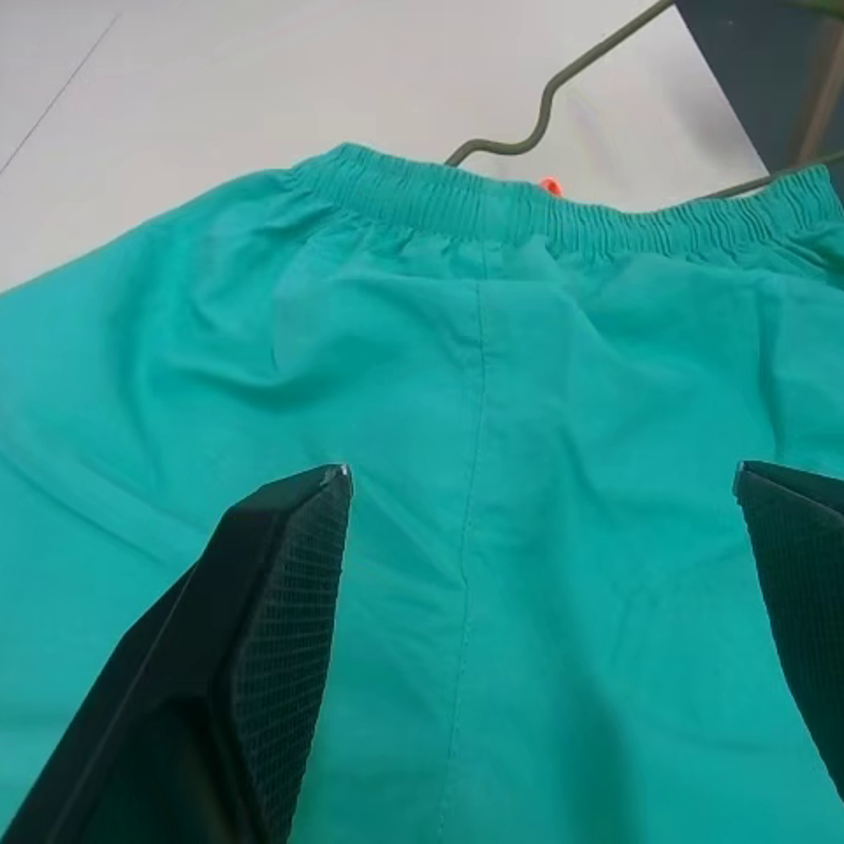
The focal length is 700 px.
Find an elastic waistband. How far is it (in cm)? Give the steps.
Position in the image: (396, 192)
Edge pixels: (311, 191), (843, 216)
Apparent span = sqrt((843 - 311)**2 + (216 - 191)**2) = 533 px
Physical span ~ 21.5 cm
Depth = focal length * physical span / apparent span = 700 * 21.5 / 533 = 28.2 cm
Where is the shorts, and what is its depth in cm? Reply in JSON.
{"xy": [542, 377], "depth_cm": 21.4}
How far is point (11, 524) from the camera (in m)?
0.18
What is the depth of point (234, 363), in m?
0.23
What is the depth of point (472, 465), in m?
0.20
